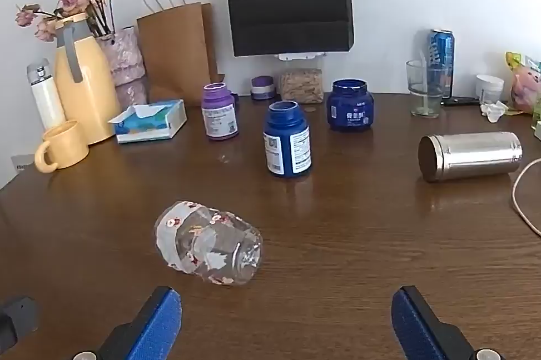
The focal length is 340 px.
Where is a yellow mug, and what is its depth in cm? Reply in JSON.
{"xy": [61, 154], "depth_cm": 59.9}
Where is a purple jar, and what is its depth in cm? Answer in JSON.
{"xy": [220, 111], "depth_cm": 59.2}
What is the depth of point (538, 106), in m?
0.548
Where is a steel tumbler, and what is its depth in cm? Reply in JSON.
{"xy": [470, 155], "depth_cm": 40.7}
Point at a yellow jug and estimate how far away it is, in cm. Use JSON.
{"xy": [81, 93], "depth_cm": 63.6}
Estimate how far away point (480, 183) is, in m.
0.431
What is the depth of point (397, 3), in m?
0.666
